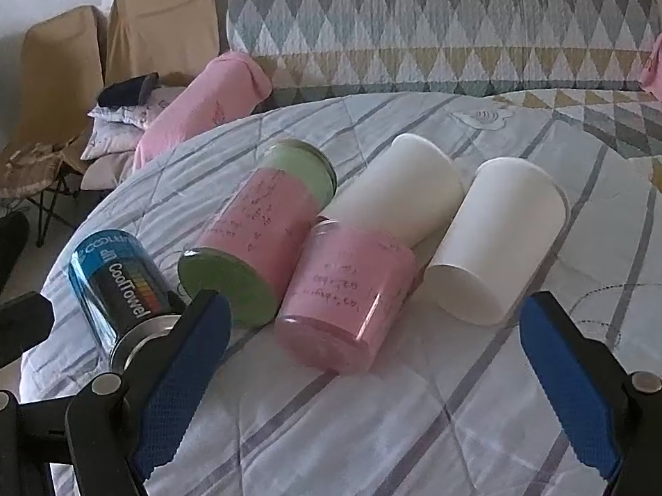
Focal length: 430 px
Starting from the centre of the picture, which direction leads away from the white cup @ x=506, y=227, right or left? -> Left.
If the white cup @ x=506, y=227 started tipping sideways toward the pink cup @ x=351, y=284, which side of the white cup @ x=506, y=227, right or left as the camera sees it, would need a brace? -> Left.
